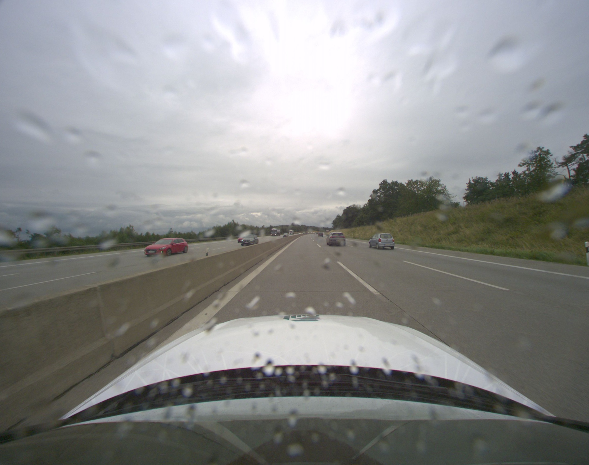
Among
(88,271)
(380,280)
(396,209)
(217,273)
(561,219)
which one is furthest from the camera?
(396,209)

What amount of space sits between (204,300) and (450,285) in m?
6.56

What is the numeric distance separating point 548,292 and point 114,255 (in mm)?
25602

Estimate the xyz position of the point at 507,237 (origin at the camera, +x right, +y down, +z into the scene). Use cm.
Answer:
(1729, 54, 1824)

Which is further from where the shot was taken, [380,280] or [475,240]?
[475,240]

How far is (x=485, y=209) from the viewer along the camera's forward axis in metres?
23.8

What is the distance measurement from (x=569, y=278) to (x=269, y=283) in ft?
30.9

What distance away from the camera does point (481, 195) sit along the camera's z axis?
5032 centimetres

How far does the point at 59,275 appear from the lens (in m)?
10.0

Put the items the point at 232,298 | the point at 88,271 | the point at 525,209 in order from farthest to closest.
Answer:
the point at 525,209 > the point at 88,271 > the point at 232,298

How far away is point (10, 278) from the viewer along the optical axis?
9458 millimetres

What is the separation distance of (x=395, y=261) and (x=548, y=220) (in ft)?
49.2

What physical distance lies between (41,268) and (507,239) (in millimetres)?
31871

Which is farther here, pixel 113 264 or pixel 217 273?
pixel 113 264

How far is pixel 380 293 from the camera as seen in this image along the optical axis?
5.50 meters

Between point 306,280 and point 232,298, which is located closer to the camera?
point 232,298

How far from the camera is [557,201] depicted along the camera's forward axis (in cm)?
1758

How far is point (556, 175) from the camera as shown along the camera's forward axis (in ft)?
159

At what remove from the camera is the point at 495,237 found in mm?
19541

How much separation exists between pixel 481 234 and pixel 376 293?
22311 millimetres

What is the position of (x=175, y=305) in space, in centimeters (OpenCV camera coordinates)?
(-226, 134, 405)

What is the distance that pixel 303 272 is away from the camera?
842 cm

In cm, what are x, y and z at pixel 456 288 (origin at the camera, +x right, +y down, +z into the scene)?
(417, 151, 584)
